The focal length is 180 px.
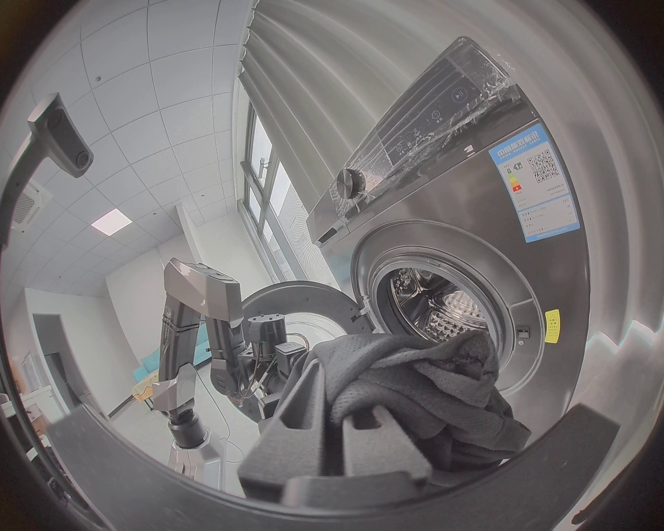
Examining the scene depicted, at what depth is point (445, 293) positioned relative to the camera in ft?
1.96

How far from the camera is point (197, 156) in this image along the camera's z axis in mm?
1959

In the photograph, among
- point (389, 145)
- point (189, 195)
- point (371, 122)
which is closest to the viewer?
point (389, 145)

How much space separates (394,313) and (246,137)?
302.9cm

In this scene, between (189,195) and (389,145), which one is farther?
(189,195)

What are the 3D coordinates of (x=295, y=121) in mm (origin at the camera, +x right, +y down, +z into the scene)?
(-237, -911, 939)

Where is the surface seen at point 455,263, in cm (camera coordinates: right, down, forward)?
(18.5, -0.3, 23.8)

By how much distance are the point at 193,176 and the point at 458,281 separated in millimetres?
3470

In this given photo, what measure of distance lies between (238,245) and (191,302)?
404.9cm

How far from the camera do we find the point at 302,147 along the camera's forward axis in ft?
3.31

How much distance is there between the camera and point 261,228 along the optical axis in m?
3.67

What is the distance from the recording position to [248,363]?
0.24 meters

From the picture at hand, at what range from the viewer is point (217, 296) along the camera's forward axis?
23.9cm

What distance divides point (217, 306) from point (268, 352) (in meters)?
0.10

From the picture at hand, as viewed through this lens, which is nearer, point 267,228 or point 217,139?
point 217,139

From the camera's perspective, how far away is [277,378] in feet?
0.66

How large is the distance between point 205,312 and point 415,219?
0.35 meters

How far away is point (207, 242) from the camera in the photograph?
3482mm

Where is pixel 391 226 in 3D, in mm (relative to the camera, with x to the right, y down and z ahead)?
(103, -69, 303)

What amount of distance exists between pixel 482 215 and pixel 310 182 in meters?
1.11

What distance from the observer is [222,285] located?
0.797ft

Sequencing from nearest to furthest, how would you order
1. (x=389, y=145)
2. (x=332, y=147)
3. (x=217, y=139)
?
(x=389, y=145) → (x=332, y=147) → (x=217, y=139)

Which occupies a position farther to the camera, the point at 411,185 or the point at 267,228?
the point at 267,228
